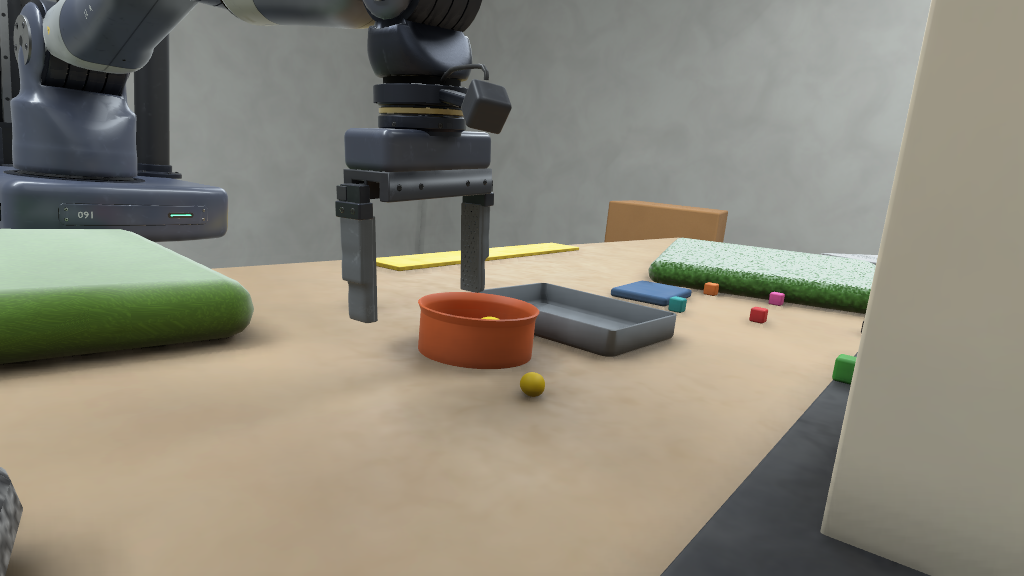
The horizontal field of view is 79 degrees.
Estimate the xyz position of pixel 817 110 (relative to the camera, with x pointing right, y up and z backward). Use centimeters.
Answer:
(198.0, 115.0, -403.3)

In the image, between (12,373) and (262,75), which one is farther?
(262,75)

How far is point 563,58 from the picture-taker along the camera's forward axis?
201.22 inches

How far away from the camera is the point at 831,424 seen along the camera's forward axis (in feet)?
1.311

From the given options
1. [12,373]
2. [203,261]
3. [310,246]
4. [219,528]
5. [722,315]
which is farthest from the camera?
[310,246]

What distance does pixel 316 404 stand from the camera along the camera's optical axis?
0.438 metres

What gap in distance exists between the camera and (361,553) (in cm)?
27.9

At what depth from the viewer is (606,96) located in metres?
4.912

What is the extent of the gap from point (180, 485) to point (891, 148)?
439.6 cm

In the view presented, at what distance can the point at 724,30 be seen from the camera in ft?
14.217

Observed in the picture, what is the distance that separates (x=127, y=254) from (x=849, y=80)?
14.191 feet

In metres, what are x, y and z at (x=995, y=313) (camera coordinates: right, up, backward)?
(0.175, -0.009, -0.225)

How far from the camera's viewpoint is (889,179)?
383.1cm

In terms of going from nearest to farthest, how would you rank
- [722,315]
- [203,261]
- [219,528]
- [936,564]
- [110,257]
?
[936,564] → [219,528] → [110,257] → [722,315] → [203,261]

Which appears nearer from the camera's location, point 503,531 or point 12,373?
point 503,531

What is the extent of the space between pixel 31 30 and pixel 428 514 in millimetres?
858

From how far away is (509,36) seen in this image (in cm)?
540.9

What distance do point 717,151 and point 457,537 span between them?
4.533 m

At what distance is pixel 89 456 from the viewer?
1.108 feet

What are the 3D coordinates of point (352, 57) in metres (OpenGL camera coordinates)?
(-1.343, 1.940, -5.238)

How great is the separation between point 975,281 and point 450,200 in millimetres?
5868

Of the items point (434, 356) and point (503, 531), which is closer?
point (503, 531)

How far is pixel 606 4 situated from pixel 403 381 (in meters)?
4.973
